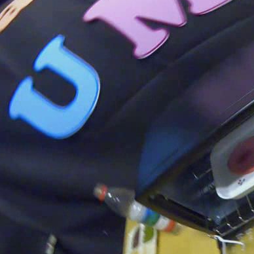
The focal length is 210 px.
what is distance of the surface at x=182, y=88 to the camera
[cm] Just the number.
58.8
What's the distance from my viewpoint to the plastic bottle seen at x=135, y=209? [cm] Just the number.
39.2
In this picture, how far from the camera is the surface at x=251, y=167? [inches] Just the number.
10.1
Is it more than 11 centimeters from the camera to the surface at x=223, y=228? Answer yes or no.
Yes
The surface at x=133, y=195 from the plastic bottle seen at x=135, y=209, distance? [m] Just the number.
0.033
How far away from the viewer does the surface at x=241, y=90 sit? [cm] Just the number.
20.6
